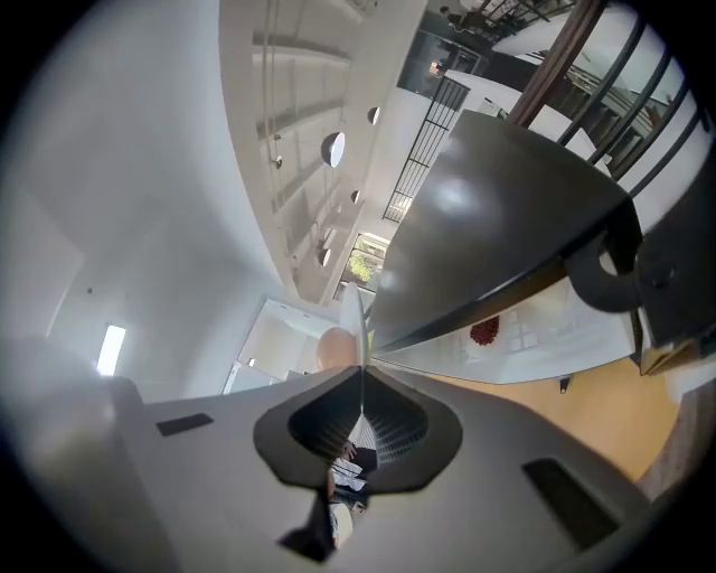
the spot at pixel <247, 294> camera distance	1.96 m
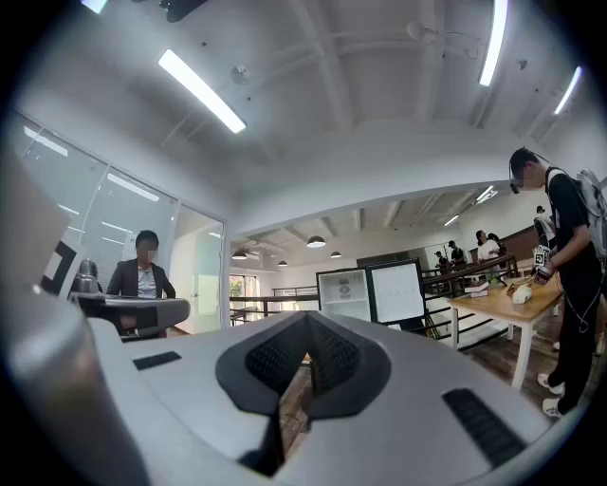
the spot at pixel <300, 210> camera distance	2.14 m
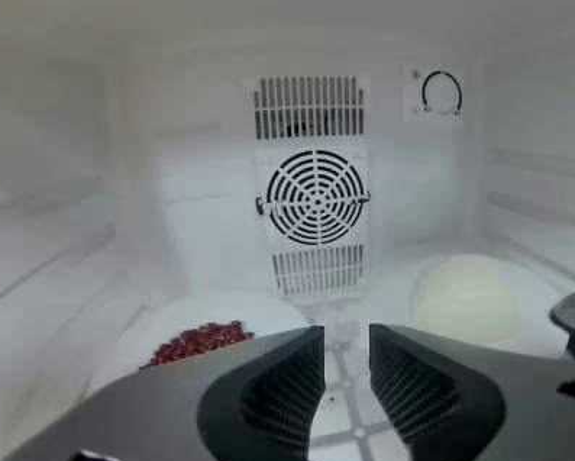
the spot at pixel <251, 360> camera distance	0.08 m
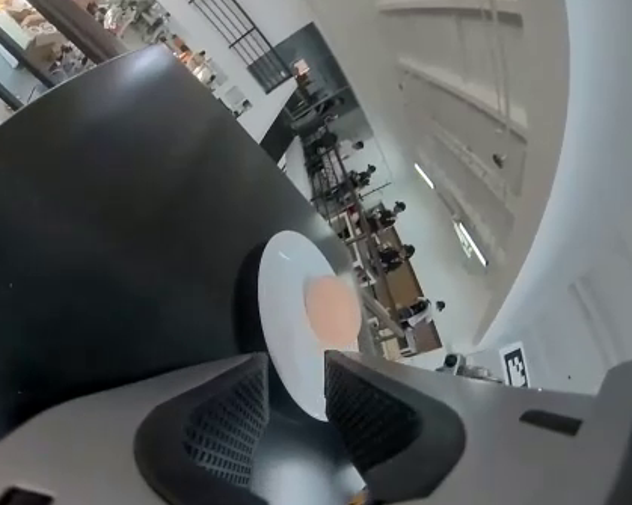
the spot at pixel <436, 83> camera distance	3.15 m
